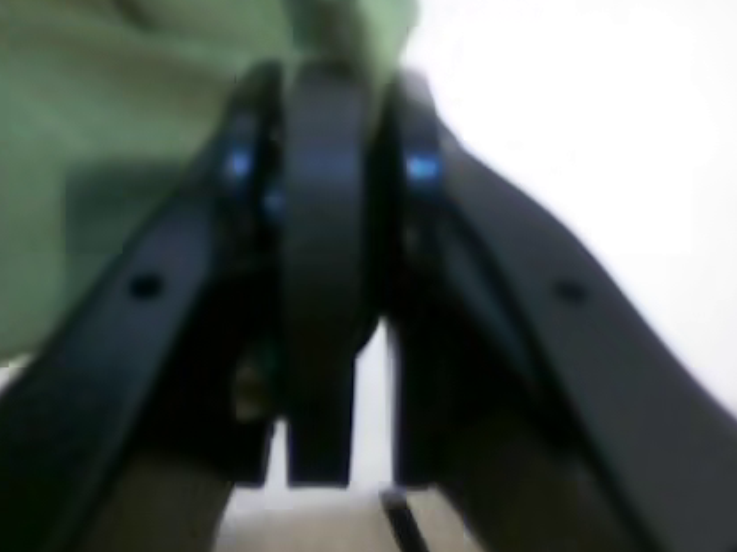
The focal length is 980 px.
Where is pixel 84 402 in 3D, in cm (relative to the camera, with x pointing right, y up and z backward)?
(-2.1, -0.9, -7.1)

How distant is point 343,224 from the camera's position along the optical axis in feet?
0.304

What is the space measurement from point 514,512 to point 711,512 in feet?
0.081

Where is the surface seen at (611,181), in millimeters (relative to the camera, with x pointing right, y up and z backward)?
(57, 23, -231)

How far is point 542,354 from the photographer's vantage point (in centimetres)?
7.6

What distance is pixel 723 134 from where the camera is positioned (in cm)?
23.3

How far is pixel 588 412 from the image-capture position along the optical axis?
6.9cm

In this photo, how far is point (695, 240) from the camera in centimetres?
23.9

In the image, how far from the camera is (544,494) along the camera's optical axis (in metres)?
0.075

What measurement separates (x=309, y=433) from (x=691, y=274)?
0.545 feet

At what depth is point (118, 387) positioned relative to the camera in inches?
2.84

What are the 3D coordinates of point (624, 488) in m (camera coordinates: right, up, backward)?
(0.016, -0.013, -0.063)

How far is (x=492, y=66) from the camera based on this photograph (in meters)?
0.216

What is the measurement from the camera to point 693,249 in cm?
24.0
